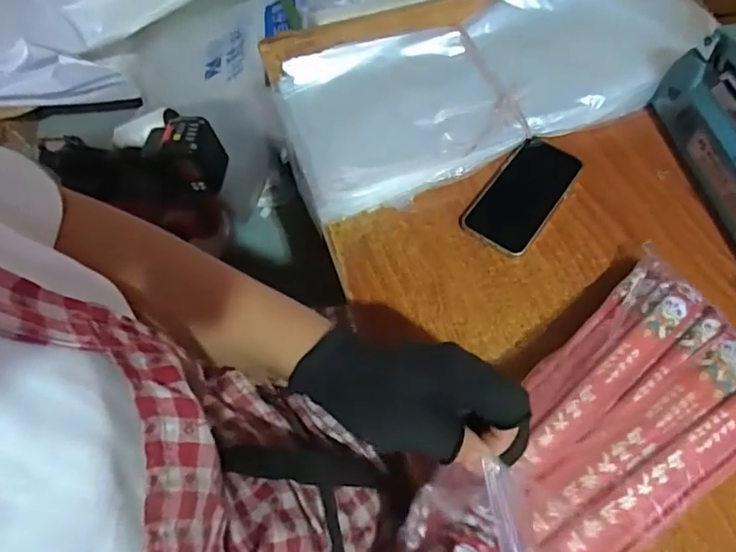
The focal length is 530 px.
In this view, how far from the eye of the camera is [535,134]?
0.561 metres

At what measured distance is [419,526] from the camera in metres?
0.374

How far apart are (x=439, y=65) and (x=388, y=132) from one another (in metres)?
0.127

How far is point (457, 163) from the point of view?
1.755 ft

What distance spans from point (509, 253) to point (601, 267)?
3.61 inches

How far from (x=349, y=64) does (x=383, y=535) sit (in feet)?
1.606

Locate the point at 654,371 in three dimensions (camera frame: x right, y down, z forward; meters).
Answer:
(0.225, 0.074, 0.393)

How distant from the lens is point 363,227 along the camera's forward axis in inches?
21.66

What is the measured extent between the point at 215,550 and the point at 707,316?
1.263 feet

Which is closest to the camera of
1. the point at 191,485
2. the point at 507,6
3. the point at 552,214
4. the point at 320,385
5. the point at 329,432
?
the point at 191,485

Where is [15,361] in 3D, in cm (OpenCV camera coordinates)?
(-12.7, 3.0, 22.0)

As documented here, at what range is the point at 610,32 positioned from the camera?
1.925ft

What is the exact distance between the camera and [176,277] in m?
0.362

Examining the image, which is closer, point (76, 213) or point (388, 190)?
point (76, 213)

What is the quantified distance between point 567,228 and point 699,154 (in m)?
0.169

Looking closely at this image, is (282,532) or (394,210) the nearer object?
(282,532)

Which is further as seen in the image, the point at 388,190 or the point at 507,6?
the point at 507,6

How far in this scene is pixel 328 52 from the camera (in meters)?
0.626

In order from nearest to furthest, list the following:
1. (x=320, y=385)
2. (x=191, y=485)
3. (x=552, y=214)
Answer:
(x=191, y=485)
(x=320, y=385)
(x=552, y=214)

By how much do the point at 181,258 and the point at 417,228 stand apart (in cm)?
25.2

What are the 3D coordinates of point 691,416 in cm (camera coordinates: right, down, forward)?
(24.2, 10.4, 37.5)

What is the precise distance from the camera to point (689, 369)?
387 millimetres

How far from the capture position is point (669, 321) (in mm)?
411
